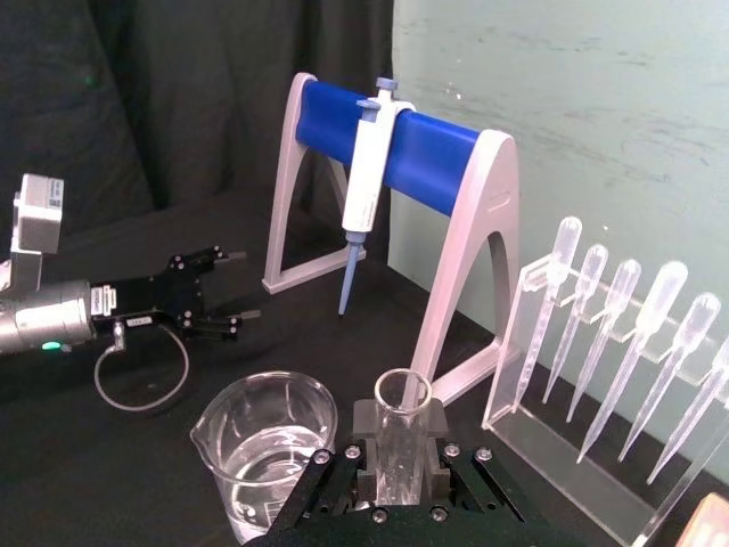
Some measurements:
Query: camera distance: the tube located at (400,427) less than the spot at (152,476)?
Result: yes
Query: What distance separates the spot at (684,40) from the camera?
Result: 21.2 in
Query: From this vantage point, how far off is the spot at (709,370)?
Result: 10.4 in
